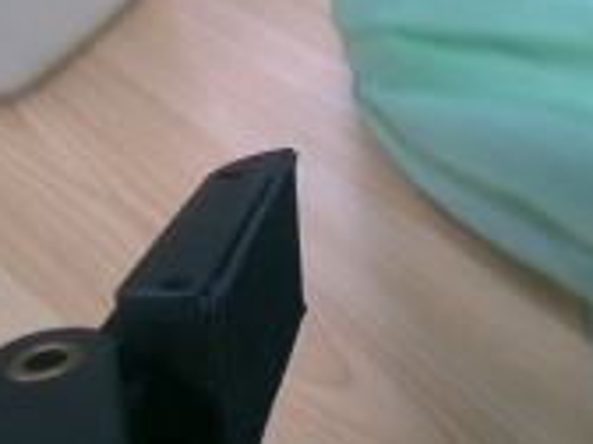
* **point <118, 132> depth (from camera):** 29 cm
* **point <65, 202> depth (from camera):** 28 cm
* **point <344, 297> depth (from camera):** 24 cm
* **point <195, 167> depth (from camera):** 28 cm
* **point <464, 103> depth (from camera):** 20 cm
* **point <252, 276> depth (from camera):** 8 cm
